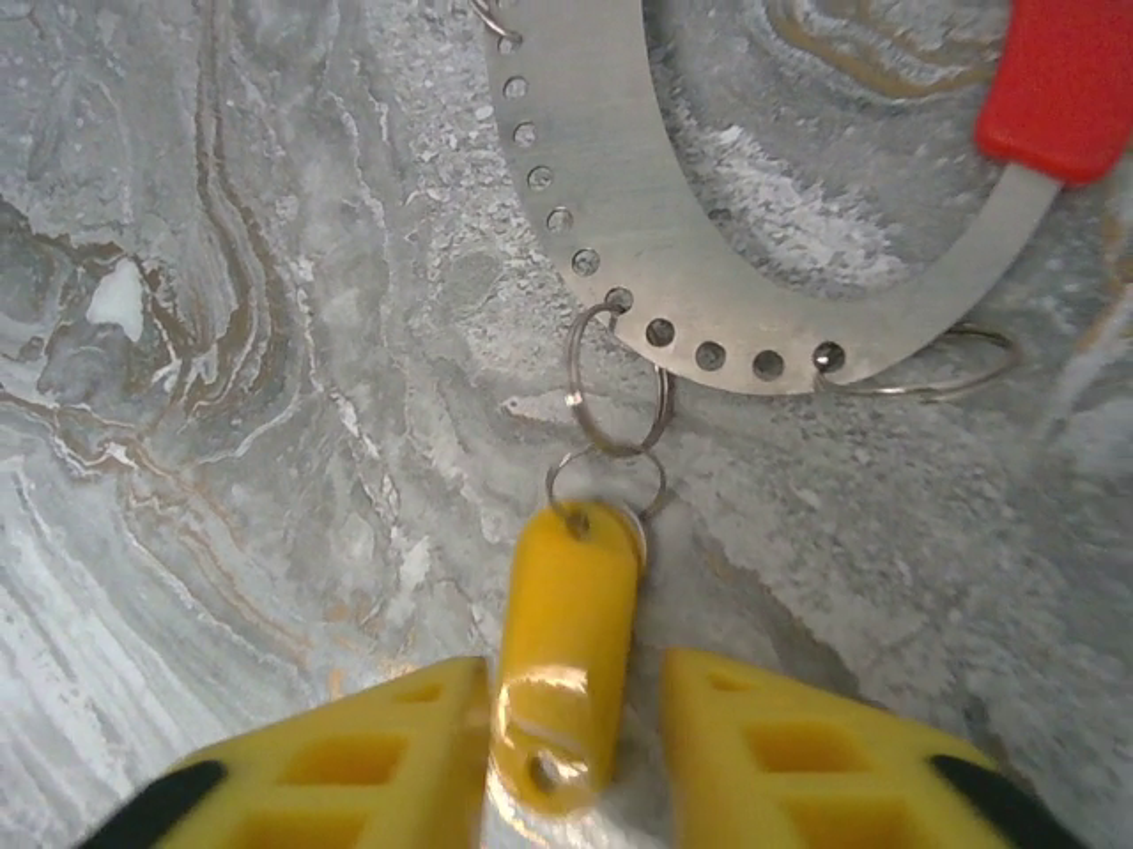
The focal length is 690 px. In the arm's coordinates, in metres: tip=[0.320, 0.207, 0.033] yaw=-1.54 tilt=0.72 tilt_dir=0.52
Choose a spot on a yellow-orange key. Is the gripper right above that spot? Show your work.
Yellow-orange key: at (579, 556)
Going straight down, the gripper lands at: (591, 679)
Error right in the picture ≈ -0.001 m
Error up in the picture ≈ 0.017 m
Picture right, in the arm's axes = (cos(yaw), sin(yaw)) = (cos(-1.54), sin(-1.54)) = (0.031, -1.000)
Picture up, in the arm's axes = (-sin(yaw), cos(yaw)) = (1.000, 0.031)
Move = error right × picture right + error up × picture up = -0.001 × (0.031, -1.000) + 0.017 × (1.000, 0.031) = (0.017, 0.002) m
New position = tip + move = (0.320, 0.207) + (0.017, 0.002) = (0.337, 0.209) m
Distance to move = √(0.017² + 0.002²) = 0.017 m
Lined up (within 0.02 m)? 0.017 < 0.02, so yes
